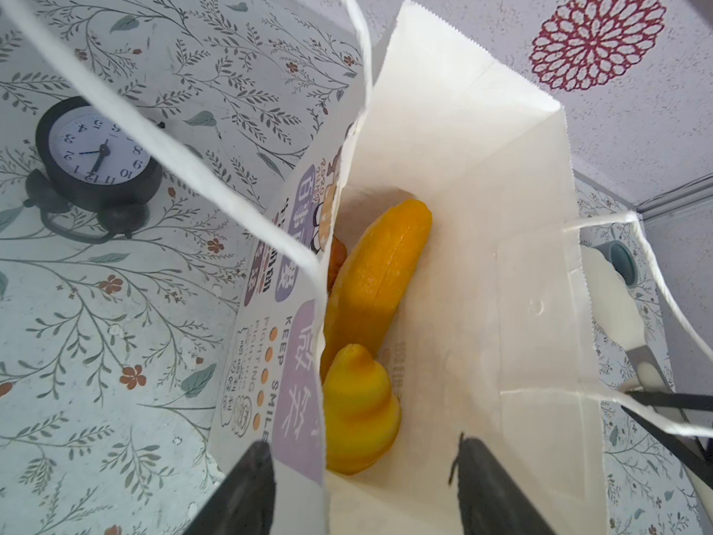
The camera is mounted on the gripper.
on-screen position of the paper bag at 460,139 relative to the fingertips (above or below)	Above.
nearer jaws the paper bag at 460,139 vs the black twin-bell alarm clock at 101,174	The paper bag.
